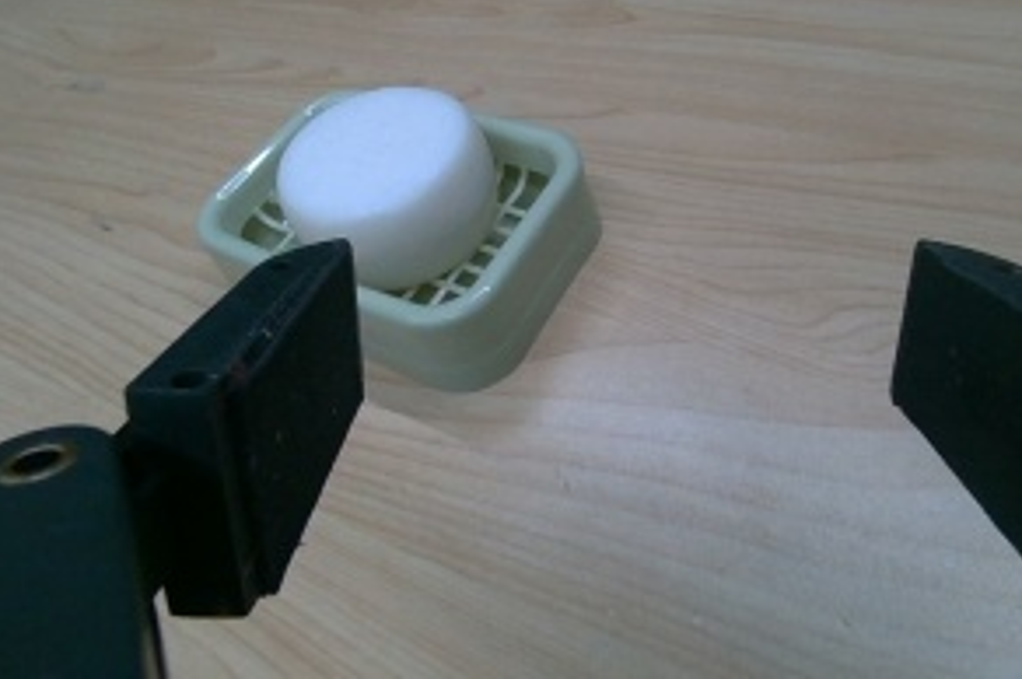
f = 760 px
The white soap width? 6.3 cm
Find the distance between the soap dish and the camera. 21.5 cm
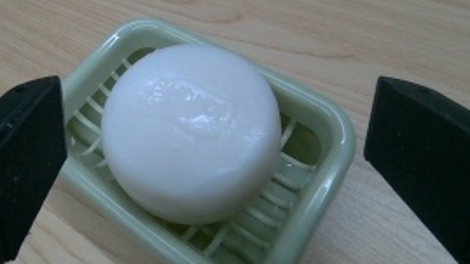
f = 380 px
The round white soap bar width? 6.3 cm
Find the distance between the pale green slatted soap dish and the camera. 14.6 cm
